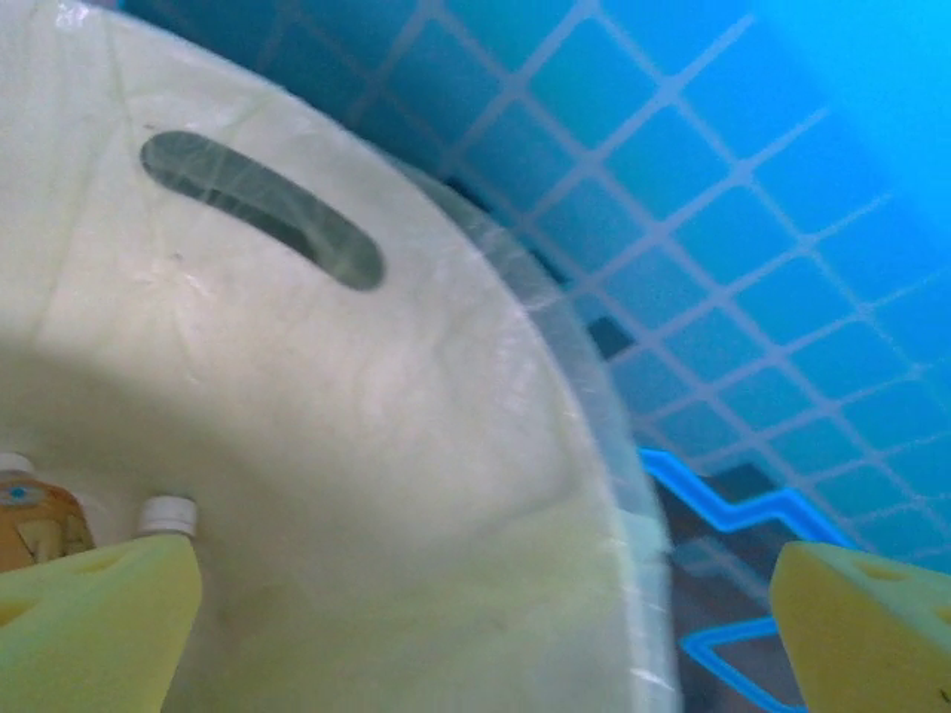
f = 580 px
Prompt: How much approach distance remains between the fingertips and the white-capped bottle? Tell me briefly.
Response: The white-capped bottle is 7.0 inches ahead.

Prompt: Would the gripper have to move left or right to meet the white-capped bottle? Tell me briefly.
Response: Pretty sure it's left.

